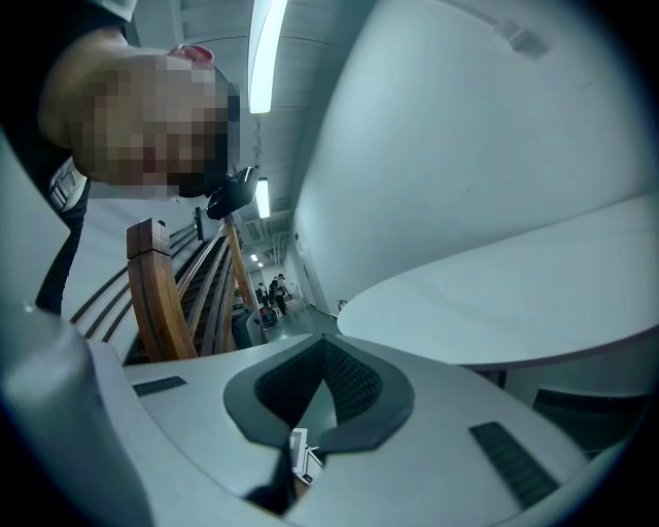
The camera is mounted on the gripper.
Q: The point at 359,155 and the point at 339,144: which is further from the camera?
A: point at 339,144
Q: What's the depth of the point at 377,271 in this frame? (in metres) Just the number.
A: 1.18
Q: Judging by depth only, is the point at 323,178 nearer to the viewer than the point at 290,329?
A: yes
Q: How much more remote from the camera is the point at 271,244 than the point at 324,178? (in metres) Just the number.
A: 3.08
